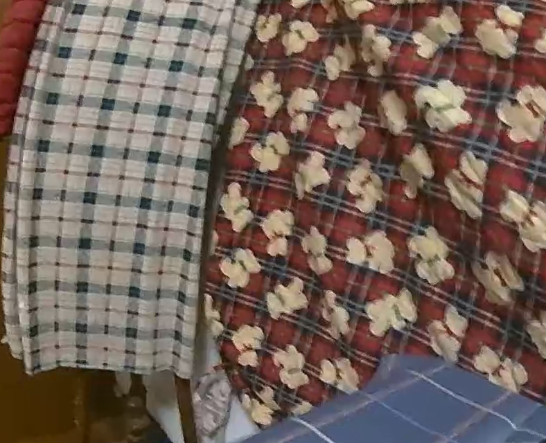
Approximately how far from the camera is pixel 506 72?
430 millimetres

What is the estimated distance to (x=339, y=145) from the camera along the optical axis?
0.657 m

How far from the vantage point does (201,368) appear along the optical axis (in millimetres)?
882

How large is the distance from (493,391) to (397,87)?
41.5cm

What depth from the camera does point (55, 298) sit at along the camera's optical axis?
28.43 inches

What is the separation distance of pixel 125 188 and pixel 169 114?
150mm

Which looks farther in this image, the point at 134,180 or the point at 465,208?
the point at 134,180

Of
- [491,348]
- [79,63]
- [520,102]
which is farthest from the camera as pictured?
[79,63]

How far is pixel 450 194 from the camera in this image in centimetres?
48.7

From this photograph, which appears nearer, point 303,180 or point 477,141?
point 477,141

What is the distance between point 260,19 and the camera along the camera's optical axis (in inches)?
30.00

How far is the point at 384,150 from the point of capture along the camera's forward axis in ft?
1.962

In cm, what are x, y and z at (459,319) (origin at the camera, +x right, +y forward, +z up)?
(24.3, 50.4, -12.3)

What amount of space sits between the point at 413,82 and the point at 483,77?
93 mm

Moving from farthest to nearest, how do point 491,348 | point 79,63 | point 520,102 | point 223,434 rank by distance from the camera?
point 223,434
point 79,63
point 491,348
point 520,102

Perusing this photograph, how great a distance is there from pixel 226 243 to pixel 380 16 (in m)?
0.466

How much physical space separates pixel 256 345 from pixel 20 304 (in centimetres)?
45.8

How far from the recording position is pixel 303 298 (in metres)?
0.694

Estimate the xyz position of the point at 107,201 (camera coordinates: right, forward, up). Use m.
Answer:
(-0.298, 0.728, 0.049)

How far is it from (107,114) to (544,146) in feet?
2.188

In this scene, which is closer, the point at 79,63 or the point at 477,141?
the point at 477,141

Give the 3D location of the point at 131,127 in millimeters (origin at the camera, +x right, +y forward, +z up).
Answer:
(-254, 717, 176)

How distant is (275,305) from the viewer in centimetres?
72.7
